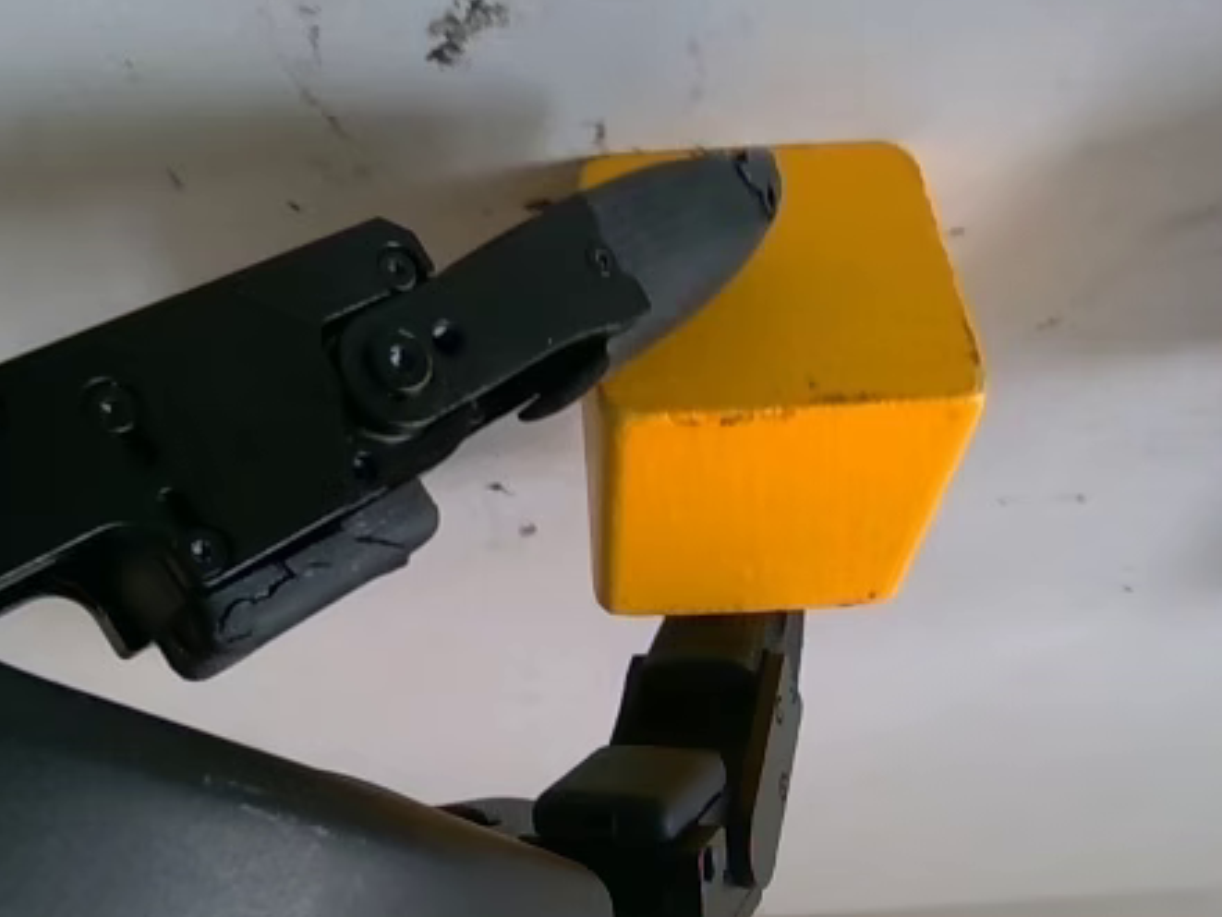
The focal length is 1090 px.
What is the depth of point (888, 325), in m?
0.13
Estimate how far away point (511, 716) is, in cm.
35.7
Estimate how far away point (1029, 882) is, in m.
0.61
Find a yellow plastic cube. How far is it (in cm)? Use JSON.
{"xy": [791, 386], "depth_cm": 12.8}
